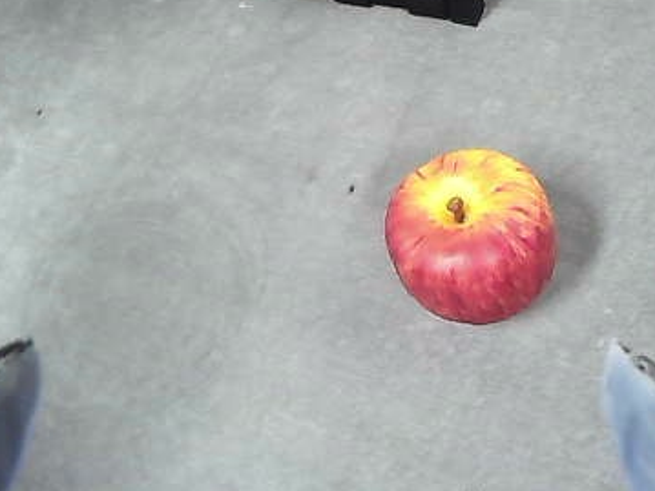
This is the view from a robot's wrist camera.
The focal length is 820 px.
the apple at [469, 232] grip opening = 6.8 centimetres
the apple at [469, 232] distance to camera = 32.7 centimetres
